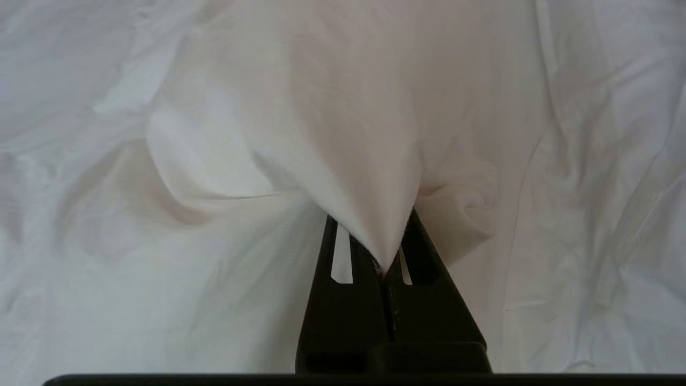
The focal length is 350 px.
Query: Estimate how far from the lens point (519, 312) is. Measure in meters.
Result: In camera coordinates, point (519, 312) has a depth of 0.332m.
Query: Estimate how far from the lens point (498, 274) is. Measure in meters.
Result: In camera coordinates, point (498, 274) has a depth of 0.347m.
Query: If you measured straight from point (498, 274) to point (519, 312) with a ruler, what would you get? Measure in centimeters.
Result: The segment joining point (498, 274) and point (519, 312) has a length of 4.0cm.
